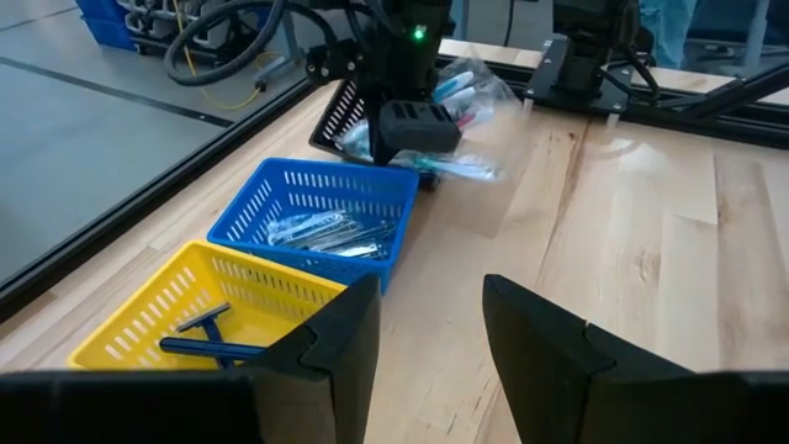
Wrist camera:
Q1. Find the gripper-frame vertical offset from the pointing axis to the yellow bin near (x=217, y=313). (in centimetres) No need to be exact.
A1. down: 11

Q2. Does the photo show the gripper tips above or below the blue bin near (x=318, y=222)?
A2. below

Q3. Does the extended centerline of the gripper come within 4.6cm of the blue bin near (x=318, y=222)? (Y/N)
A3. N

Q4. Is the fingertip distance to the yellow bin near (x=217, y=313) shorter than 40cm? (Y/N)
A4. Y

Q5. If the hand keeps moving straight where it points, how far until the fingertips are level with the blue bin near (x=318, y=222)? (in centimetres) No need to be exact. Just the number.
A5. 26

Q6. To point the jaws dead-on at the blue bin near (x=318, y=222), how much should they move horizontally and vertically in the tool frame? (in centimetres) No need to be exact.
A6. left: 8 / down: 7

